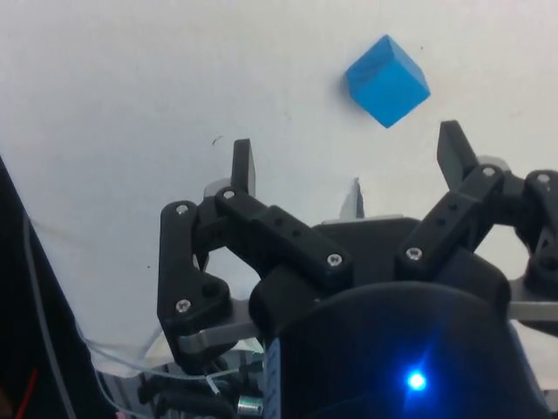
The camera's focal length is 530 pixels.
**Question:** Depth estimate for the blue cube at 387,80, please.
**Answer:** Its depth is about 17 in.

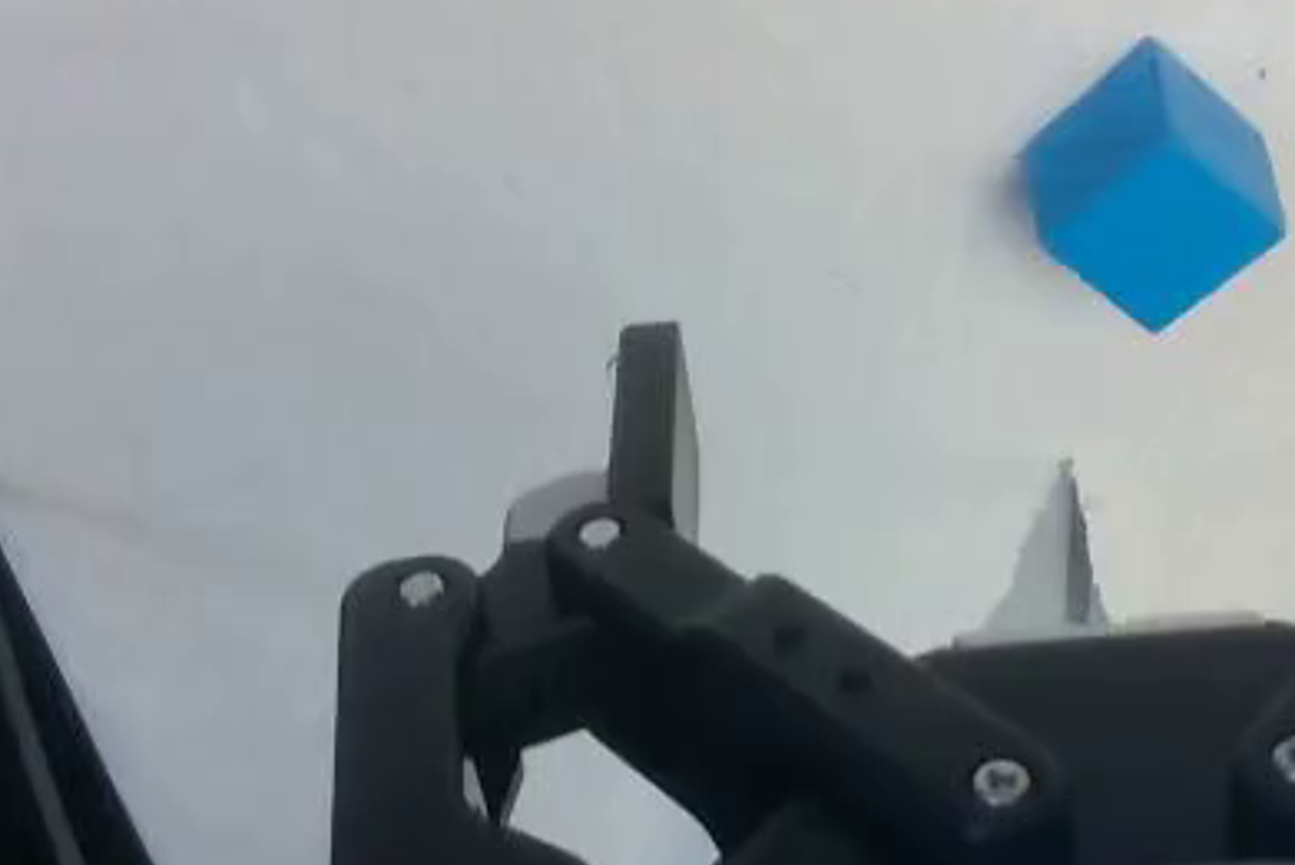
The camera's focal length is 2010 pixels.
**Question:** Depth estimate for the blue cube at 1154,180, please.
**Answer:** Its depth is about 21 in.

